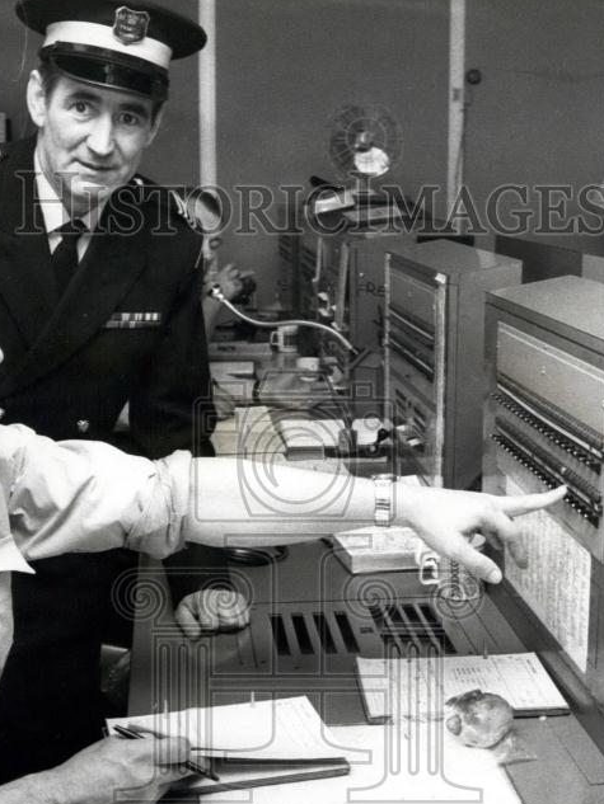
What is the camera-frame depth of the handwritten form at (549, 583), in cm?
179.4
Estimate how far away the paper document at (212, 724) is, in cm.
164.8
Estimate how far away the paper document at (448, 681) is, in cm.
181.9
